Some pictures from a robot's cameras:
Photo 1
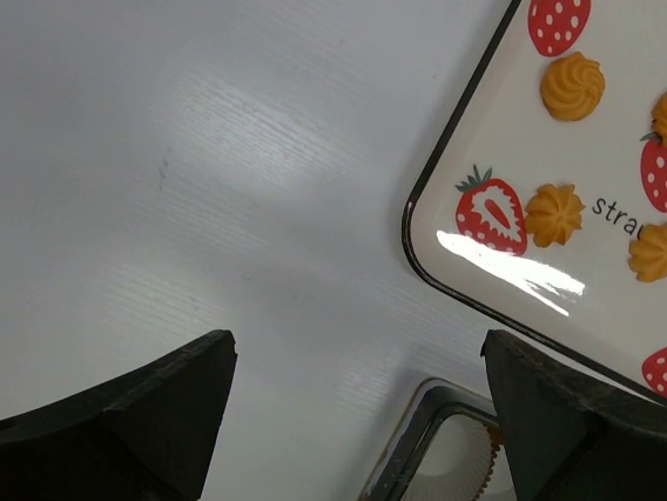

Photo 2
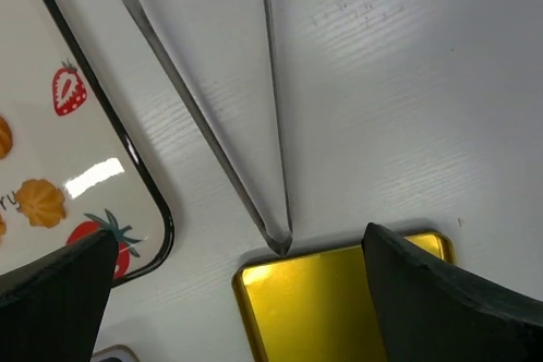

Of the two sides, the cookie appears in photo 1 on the right.
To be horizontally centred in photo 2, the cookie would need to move right.
